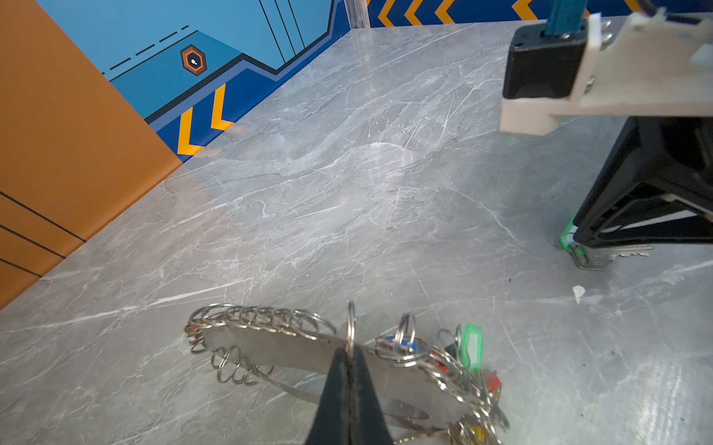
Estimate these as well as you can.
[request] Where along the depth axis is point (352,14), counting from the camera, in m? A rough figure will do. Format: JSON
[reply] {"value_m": 0.69}
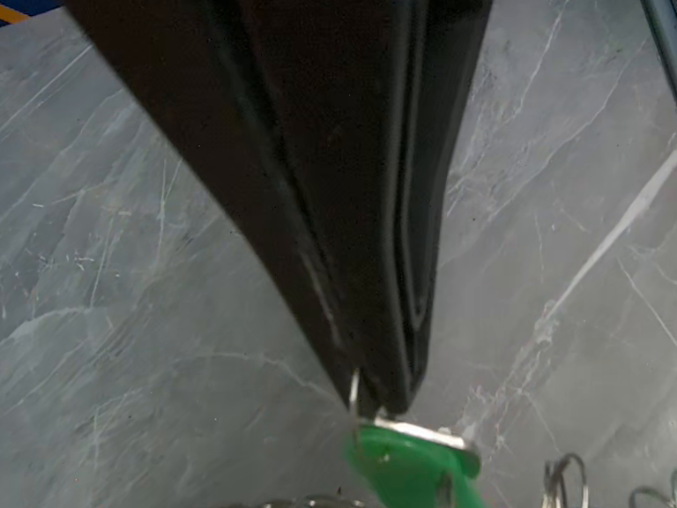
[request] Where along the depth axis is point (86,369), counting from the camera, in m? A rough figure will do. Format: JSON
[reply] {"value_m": 0.33}
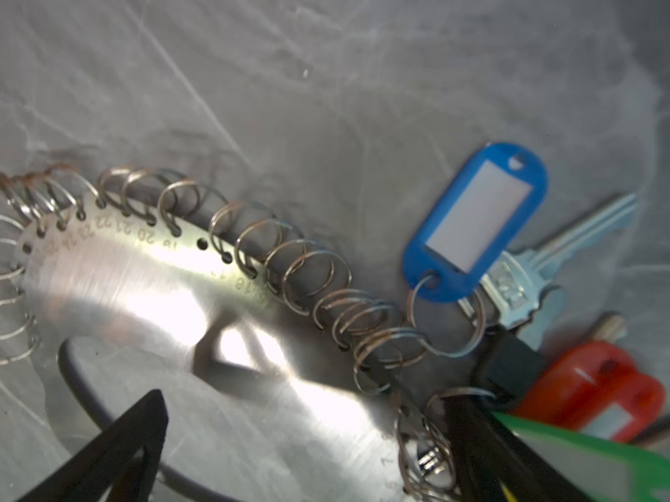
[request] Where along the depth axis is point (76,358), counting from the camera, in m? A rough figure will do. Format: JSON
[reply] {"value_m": 0.11}
